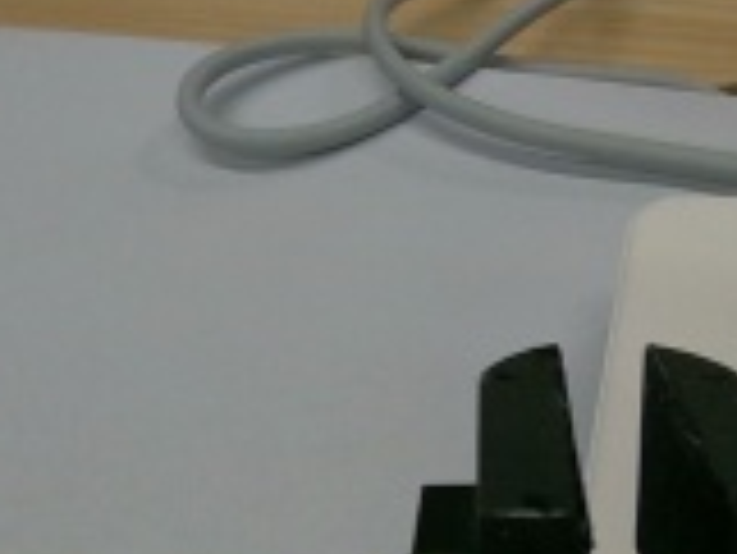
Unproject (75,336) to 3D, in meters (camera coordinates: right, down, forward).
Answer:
(-0.067, 0.015, 0.245)

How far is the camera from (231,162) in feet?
0.932

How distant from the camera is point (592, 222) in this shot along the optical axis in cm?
23.5

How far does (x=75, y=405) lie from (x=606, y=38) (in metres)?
0.206

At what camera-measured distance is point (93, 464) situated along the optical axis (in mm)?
214

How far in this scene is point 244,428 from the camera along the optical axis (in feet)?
0.693

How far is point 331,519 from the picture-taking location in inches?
7.45

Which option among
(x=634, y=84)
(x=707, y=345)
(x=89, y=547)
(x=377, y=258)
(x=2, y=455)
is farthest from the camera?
(x=634, y=84)

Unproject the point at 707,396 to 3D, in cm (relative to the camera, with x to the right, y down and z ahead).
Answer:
(3.1, 1.1, 8.7)

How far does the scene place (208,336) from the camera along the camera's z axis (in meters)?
0.235

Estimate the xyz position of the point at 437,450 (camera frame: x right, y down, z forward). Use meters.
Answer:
(0.014, 0.035, 0.195)

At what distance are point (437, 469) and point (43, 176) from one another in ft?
0.527

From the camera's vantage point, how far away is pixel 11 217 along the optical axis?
28.6 centimetres

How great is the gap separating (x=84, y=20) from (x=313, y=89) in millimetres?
145

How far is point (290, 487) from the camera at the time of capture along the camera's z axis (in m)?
0.197

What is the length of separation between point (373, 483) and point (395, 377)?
27 mm

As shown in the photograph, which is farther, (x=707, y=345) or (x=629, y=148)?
(x=629, y=148)

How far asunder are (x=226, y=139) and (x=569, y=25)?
5.17 inches

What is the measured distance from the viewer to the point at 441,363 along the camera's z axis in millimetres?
212

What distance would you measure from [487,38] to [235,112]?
7.5 cm

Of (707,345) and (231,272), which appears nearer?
(707,345)

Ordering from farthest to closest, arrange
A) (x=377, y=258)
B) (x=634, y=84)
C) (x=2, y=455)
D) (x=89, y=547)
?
1. (x=634, y=84)
2. (x=377, y=258)
3. (x=2, y=455)
4. (x=89, y=547)
